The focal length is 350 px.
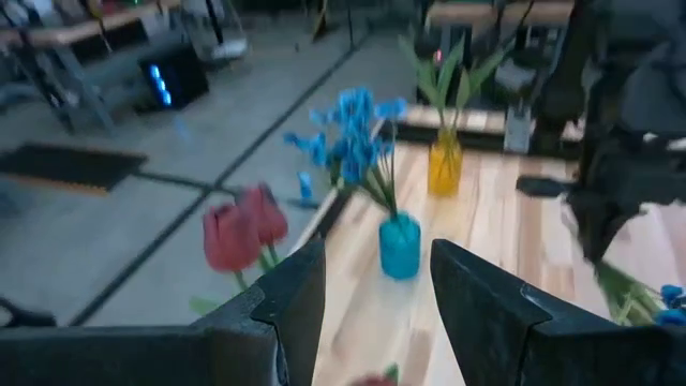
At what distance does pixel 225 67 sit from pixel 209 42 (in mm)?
634

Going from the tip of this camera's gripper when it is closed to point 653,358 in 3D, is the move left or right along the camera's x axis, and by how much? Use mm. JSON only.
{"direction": "right", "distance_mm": 23}

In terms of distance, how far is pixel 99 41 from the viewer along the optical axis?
9.557 ft

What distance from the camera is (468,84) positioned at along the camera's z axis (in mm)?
523

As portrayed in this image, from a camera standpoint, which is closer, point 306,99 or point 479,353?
point 479,353

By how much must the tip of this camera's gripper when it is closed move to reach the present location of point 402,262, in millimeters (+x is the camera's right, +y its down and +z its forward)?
(75, 81, 423)

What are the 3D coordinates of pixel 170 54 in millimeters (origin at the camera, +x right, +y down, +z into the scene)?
(-1634, -1324, 3201)

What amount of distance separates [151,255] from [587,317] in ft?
7.105

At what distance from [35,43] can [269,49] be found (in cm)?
250.3

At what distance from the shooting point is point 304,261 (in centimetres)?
8.8

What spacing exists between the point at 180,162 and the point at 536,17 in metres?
2.507

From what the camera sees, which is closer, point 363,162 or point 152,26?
point 363,162

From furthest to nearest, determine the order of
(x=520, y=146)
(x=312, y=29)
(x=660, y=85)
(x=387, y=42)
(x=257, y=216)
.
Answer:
(x=312, y=29), (x=387, y=42), (x=520, y=146), (x=660, y=85), (x=257, y=216)

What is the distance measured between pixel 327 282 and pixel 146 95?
147.23 inches

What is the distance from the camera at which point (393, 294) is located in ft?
1.755

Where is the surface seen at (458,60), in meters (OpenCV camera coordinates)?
(0.169, -0.206, 0.525)

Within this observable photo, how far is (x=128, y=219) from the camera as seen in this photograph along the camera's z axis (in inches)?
85.38

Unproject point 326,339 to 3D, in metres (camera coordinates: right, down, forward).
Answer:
(-0.029, 0.202, 0.490)

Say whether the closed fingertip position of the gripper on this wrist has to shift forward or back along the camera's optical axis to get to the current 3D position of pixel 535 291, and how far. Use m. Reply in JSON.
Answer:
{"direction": "back", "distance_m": 0.039}

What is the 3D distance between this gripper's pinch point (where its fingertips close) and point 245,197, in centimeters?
14.5

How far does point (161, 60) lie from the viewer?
3191mm

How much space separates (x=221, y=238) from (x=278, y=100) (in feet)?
11.009

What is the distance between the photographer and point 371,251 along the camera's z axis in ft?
1.996

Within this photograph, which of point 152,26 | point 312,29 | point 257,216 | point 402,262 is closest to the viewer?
point 257,216

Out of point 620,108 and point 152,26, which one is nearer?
point 620,108

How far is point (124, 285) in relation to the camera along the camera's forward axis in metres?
1.743

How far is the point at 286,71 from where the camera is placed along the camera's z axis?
3936mm
